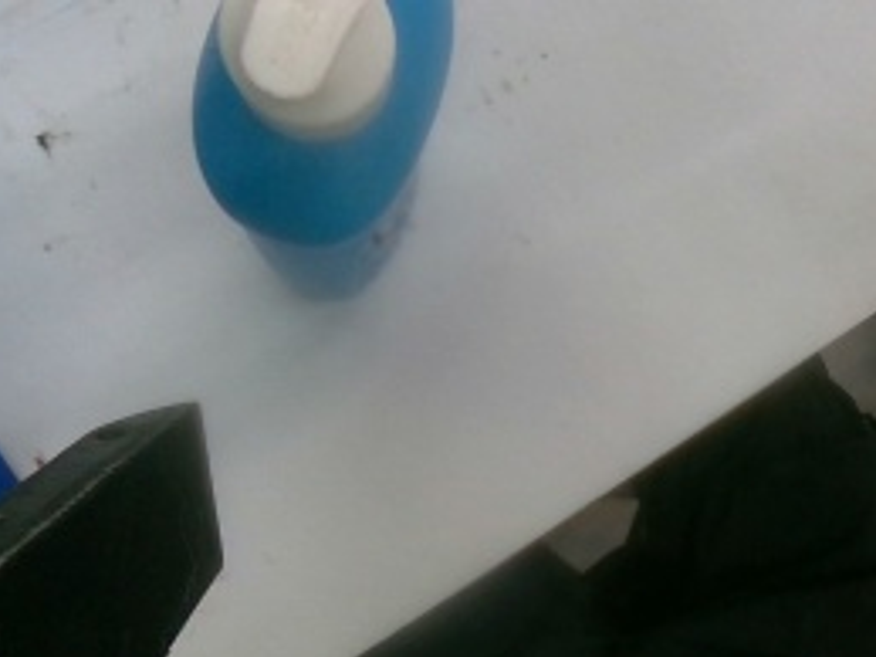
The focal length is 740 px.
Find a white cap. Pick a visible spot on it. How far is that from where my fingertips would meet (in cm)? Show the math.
Where the fingertips would meet: pixel (553, 455), depth ≈ 11.4 cm
White cap: pixel (309, 49), depth ≈ 12.8 cm
Ahead = object depth − fingertip depth = 12.8 − 11.4 = 1.4 cm
Right of the fingertips ≈ -4.1 cm
Down from the fingertips ≈ -7.0 cm
Straight-line distance = √(ahead² + right² + down²) = √(1.4² + (-4.1)² + (-7.0)²) = 8.2 cm
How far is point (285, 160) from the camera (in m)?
0.151
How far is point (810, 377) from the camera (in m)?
0.501
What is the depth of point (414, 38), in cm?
15.7
